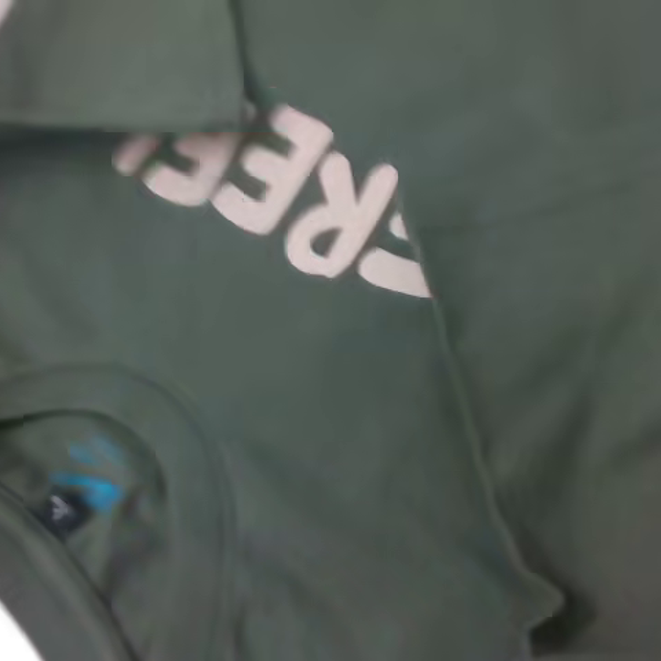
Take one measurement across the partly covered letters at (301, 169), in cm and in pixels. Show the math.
Physical size ≈ 5.0 cm
Edges: (268, 233), (324, 126)
Size in pixels = √((324 - 268)² + (233 - 126)²) = 121 px
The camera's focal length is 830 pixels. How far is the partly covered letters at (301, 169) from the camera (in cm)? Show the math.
Distance = focal length · physical size / size in pixels = 830 · 5.0 / 121 = 34.3 cm
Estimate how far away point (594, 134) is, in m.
0.287
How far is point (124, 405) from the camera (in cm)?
32.3
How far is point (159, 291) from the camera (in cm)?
34.1
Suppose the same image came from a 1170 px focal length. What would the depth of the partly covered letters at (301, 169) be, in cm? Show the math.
Distance = focal length · physical size / size in pixels = 1170 · 5.0 / 121 = 48.3 cm
